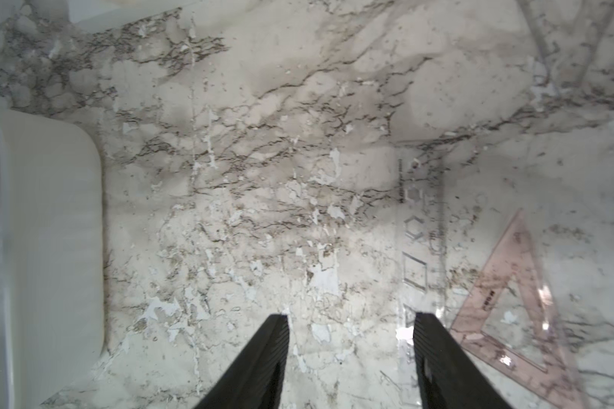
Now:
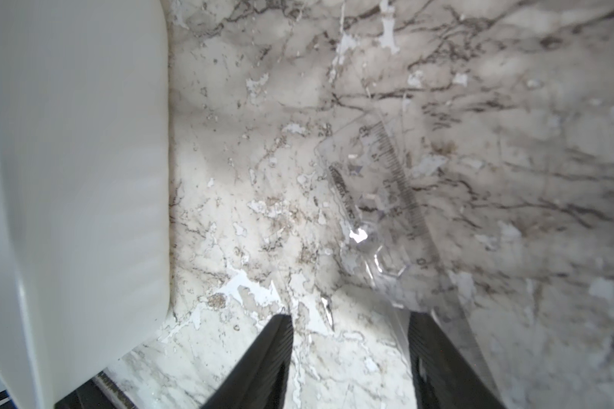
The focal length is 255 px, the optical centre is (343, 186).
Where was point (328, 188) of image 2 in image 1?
[198, 234]
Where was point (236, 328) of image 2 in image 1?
[155, 339]
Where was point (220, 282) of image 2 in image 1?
[142, 310]
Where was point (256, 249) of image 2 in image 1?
[163, 280]
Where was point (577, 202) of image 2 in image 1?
[284, 220]
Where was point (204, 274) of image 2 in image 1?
[130, 309]
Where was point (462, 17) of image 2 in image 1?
[236, 155]
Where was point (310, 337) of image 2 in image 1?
[199, 323]
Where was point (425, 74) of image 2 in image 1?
[228, 177]
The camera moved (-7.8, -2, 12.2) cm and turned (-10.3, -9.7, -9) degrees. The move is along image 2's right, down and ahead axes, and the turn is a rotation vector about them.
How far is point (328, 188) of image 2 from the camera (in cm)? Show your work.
In image 1: (198, 234)
Lens distortion: small
Corrected for the turn = (198, 234) rotated by (10.3, 9.7, 9) degrees = (250, 168)
Shift in x = 250 - 328 = -78 px
Pixels from centre = 250 - 343 = -93 px
Depth = (focal length * move right - pixels from centre * move ahead) / shift = (255 * (-7.8) - (-93) * 12.2) / (-78) = (-1989 - (-1134.6)) / (-78) = -854.4 / (-78) = 11.0 cm
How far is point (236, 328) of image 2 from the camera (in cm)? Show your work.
In image 1: (155, 339)
Lens distortion: small, but non-square pixels can throw off triangulation
Depth: about 15.0 cm
